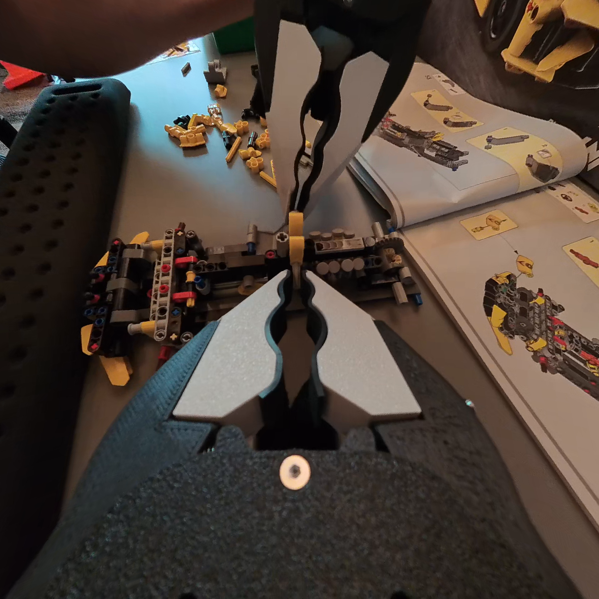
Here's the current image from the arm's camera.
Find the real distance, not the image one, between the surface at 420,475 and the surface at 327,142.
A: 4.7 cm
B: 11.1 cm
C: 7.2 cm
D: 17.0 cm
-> D
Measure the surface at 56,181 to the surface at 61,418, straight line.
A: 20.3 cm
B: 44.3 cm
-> A
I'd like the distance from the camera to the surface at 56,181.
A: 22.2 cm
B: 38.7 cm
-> A
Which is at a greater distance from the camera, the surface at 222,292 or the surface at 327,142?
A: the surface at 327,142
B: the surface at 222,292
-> B
